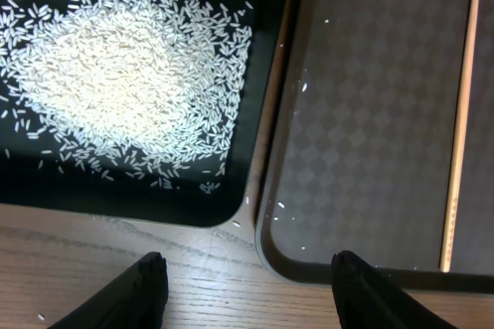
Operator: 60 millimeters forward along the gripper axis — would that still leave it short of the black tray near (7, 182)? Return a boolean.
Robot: True
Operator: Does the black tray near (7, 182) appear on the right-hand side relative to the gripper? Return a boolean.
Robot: False
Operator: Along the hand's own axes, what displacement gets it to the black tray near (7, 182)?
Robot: 158 millimeters to the left, then 37 millimeters down, then 110 millimeters forward
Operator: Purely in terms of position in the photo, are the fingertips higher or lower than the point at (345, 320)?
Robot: Higher
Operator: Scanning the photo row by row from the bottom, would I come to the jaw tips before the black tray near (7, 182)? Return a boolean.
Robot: True
